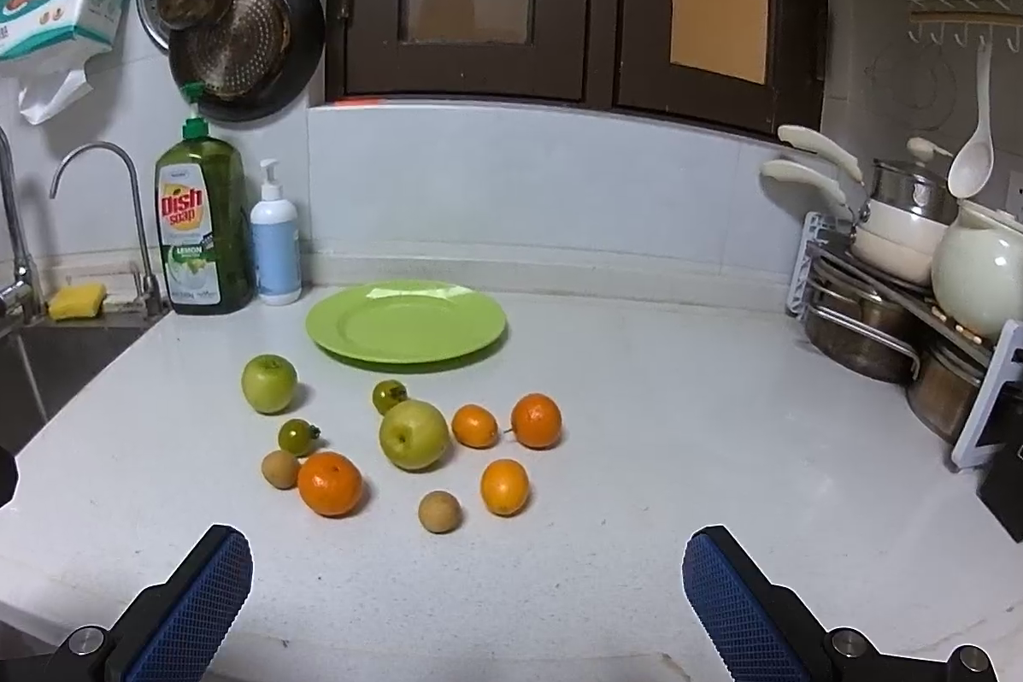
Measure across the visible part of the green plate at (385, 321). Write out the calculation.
Real size ≈ 22.0 cm
Edge pixels: (306, 323), (505, 323)
Apparent size = 505 − 306 = 199 px
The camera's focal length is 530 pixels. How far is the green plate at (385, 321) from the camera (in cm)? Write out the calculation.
Distance = focal length × real size / apparent size = 530 × 22.0 / 199 = 58.6 cm
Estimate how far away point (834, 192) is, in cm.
54.7
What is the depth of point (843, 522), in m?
0.33
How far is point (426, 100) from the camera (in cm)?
64.9
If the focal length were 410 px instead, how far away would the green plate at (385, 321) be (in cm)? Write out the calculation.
Distance = focal length × real size / apparent size = 410 × 22.0 / 199 = 45.3 cm
